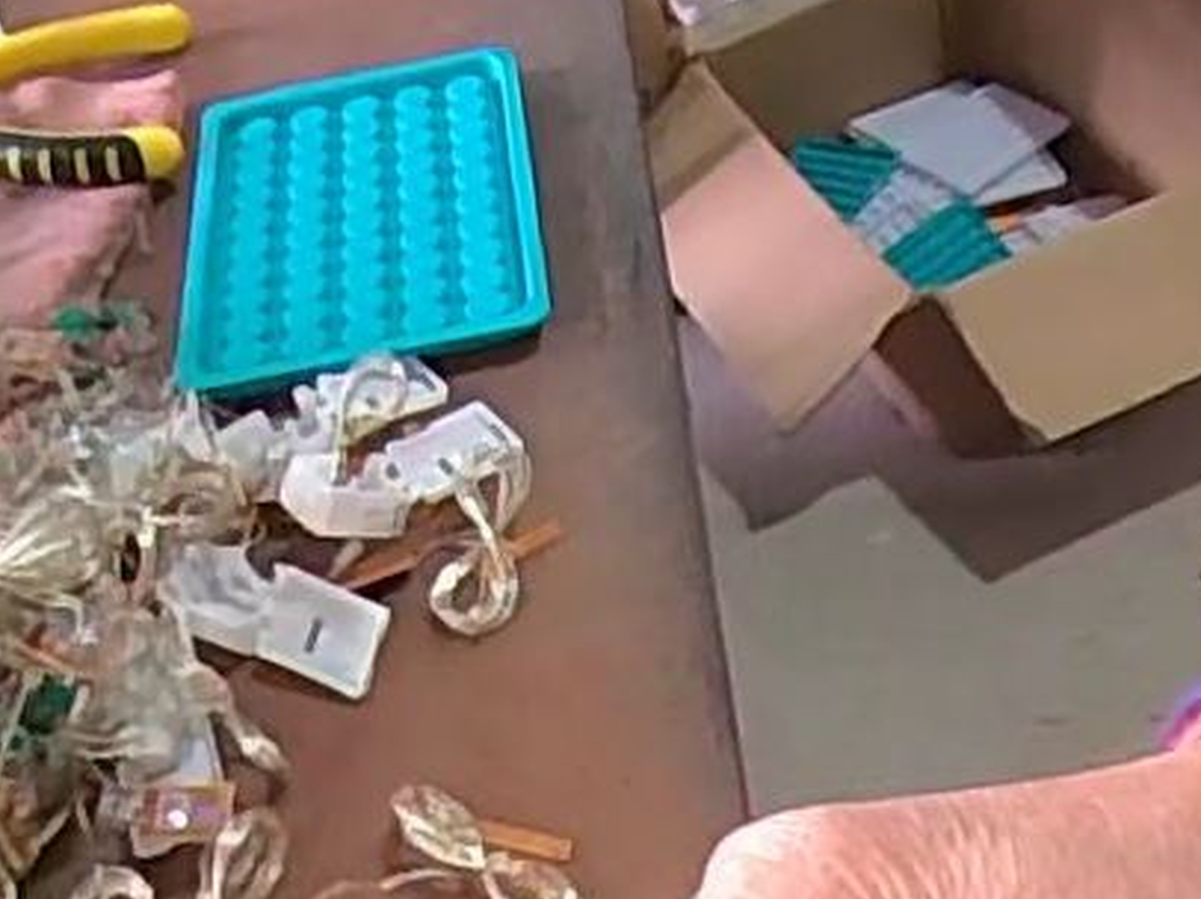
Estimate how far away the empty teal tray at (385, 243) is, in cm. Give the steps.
Endpoints: (184, 257), (538, 190)
Actual size: about 10.0 cm
Size in the image = sqrt((538 - 184)^2 + (257 - 190)^2) = 360 px
Focal length: about 1780 px
Distance from the camera = focal length * actual size / size in the image = 1780 * 10.0 / 360 = 49.4 cm
